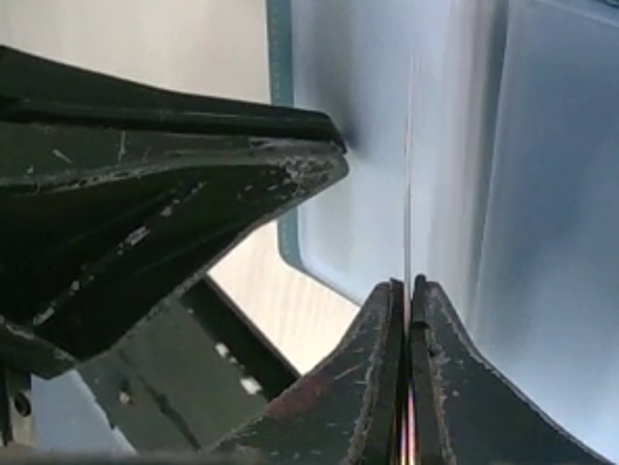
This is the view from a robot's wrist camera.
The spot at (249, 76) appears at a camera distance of 25 cm.
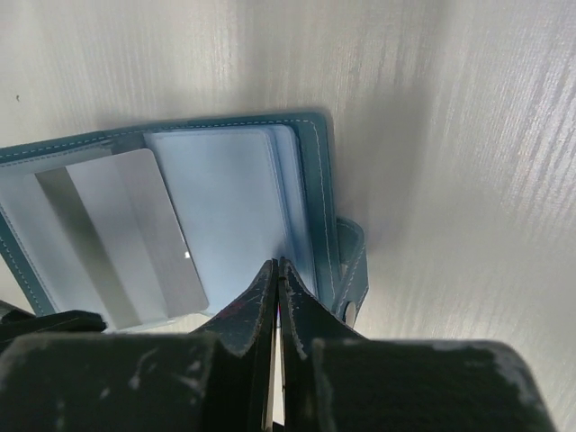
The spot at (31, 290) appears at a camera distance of 16 cm.
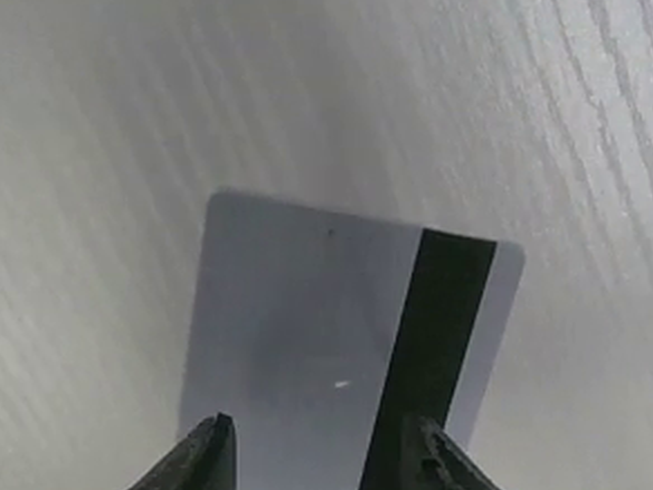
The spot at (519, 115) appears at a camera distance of 14 cm.
